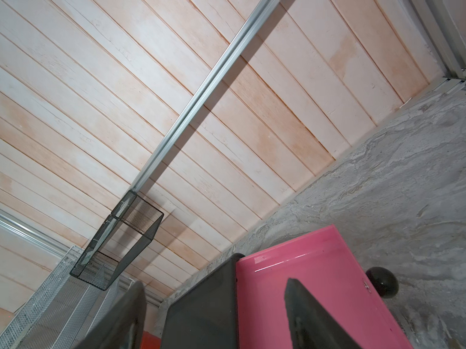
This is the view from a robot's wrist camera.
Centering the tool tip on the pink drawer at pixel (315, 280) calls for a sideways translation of 5.5 in right.
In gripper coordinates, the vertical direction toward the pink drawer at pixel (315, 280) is down.
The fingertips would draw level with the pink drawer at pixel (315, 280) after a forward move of 5.4 in.
